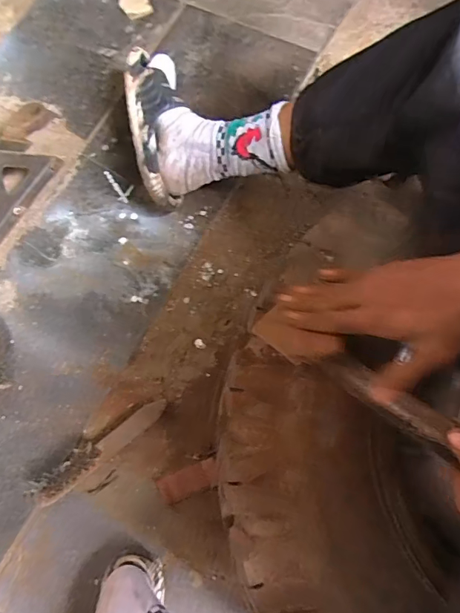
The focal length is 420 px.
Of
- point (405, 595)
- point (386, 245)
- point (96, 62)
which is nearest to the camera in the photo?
point (405, 595)

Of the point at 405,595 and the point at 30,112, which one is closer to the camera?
the point at 405,595

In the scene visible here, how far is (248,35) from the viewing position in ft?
2.746

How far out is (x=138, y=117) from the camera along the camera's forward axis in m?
0.676

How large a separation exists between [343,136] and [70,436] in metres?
0.556

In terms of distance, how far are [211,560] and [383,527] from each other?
27.8 cm

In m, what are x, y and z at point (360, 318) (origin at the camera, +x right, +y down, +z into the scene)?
(0.119, 0.012, 0.389)

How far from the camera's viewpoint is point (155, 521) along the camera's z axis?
0.584 m

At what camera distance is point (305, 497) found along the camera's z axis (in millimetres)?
415

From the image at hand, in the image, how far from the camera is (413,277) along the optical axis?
1.233ft

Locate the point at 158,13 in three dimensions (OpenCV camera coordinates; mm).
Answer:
(-142, -570, 875)

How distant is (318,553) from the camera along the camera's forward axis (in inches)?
15.60

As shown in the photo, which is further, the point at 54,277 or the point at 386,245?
the point at 54,277

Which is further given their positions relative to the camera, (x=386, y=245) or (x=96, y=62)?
(x=96, y=62)

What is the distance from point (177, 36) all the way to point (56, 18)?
0.242 meters

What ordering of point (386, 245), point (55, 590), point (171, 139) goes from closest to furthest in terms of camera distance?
1. point (386, 245)
2. point (55, 590)
3. point (171, 139)

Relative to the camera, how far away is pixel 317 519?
40.7 cm

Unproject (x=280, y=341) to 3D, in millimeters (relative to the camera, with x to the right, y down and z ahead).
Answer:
(51, 37, 430)

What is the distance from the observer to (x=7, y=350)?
0.660m

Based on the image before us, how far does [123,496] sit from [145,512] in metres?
0.040

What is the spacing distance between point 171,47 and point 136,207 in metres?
0.323

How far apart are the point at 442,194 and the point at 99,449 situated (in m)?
0.539

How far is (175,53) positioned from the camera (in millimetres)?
823
